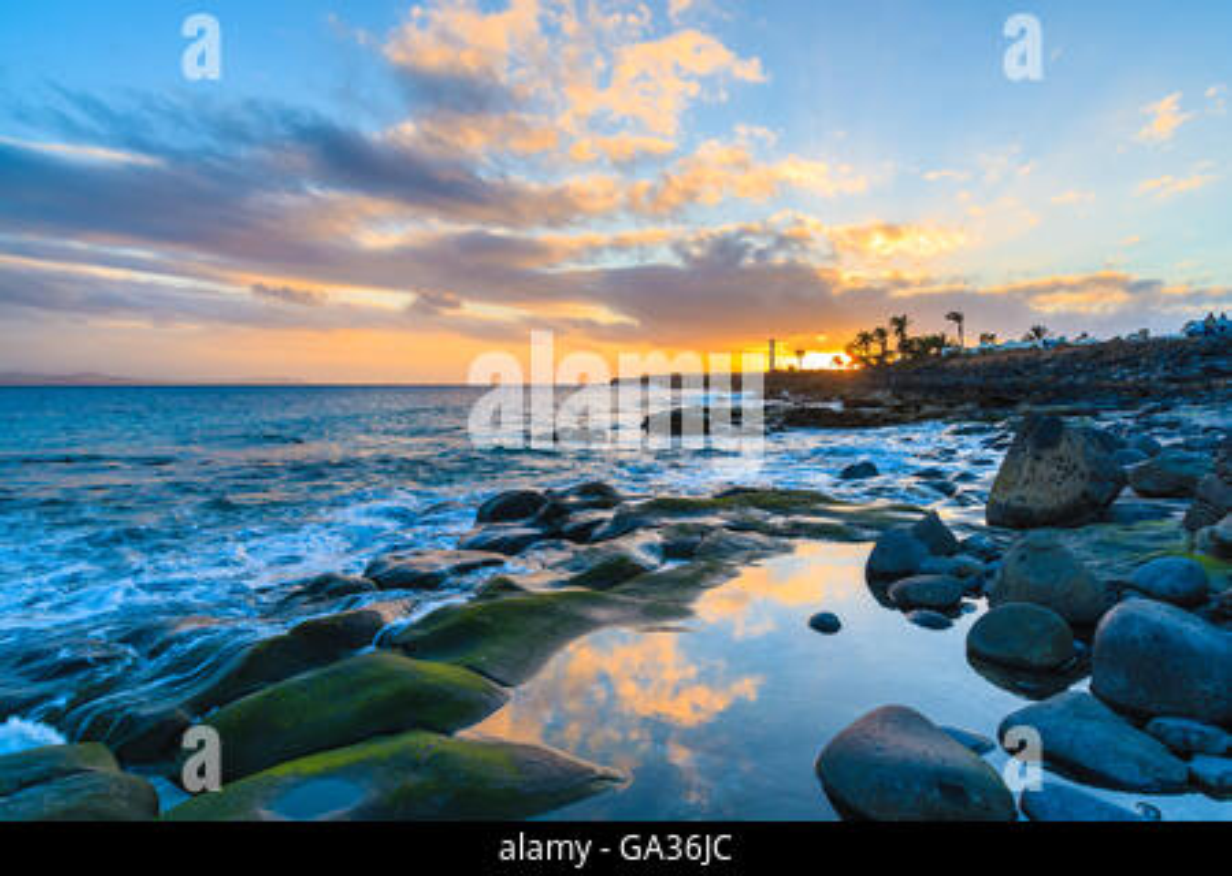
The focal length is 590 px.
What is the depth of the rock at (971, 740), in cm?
358.2
